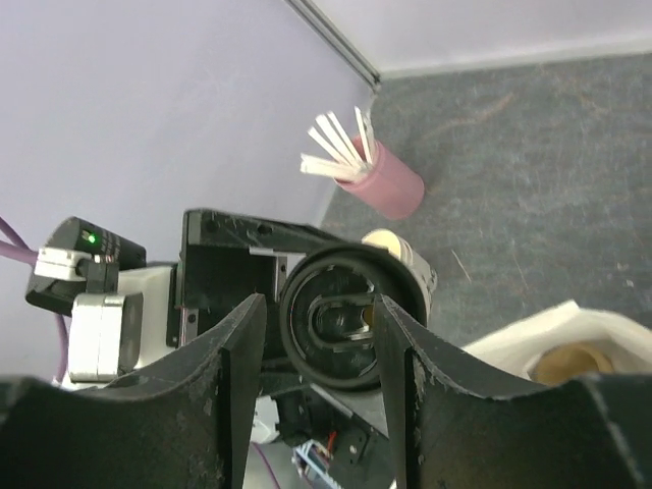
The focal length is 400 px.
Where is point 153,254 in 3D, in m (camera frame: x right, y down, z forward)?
(-0.339, 0.018, 0.787)

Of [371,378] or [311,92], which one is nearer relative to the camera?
[371,378]

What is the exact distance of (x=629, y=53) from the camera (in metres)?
0.605

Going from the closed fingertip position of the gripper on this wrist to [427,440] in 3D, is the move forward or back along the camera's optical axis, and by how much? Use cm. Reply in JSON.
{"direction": "back", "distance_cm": 7.5}

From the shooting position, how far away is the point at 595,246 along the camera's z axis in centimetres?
54.9

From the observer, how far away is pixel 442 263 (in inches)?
27.55

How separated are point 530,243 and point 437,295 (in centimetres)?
17.0

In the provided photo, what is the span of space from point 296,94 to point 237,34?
0.180 metres

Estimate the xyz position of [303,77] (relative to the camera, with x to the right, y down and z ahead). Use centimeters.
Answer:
(-4.9, -38.6, 91.5)

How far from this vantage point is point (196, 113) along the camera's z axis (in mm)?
779

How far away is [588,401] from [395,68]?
3.440 ft

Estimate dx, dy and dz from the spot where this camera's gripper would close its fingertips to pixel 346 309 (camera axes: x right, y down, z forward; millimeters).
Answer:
(14, 14, 70)

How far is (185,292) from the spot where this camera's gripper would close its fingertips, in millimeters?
121

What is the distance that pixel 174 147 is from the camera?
0.767m

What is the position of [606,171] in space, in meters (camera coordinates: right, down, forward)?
(0.409, -0.107, 0.570)

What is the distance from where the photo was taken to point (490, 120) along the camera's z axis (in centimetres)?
73.2

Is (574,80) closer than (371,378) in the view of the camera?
No

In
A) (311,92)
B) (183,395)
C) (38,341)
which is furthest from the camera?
(311,92)

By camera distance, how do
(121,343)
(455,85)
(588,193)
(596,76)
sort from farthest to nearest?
1. (455,85)
2. (596,76)
3. (588,193)
4. (121,343)

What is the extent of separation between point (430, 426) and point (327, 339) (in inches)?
5.96

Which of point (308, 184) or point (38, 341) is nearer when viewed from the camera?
point (38, 341)

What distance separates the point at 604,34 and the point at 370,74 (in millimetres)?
516

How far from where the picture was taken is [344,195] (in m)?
0.935

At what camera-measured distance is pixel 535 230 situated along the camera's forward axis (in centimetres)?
61.1

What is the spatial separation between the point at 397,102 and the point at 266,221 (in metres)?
0.751

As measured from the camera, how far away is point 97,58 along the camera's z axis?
65.5cm

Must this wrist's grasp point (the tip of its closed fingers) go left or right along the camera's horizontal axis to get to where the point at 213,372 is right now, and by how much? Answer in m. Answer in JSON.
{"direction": "left", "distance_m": 0.020}
